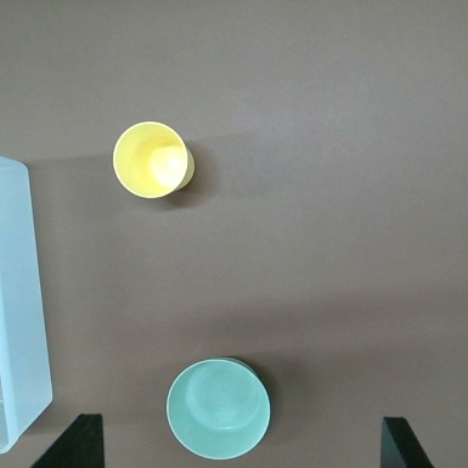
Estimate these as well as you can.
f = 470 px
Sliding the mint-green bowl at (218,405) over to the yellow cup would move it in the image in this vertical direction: up.
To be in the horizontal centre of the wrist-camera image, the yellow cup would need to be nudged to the right.
